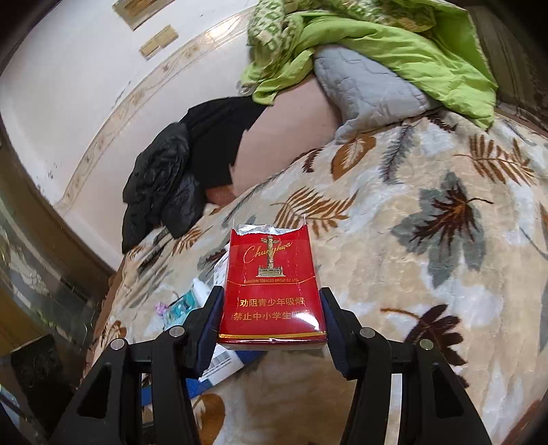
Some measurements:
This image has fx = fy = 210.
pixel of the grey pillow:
x=370, y=92
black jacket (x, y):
x=164, y=185
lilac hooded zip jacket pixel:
Not in frame
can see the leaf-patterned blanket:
Yes
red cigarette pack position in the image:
x=271, y=288
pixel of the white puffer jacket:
Can't see any white puffer jacket
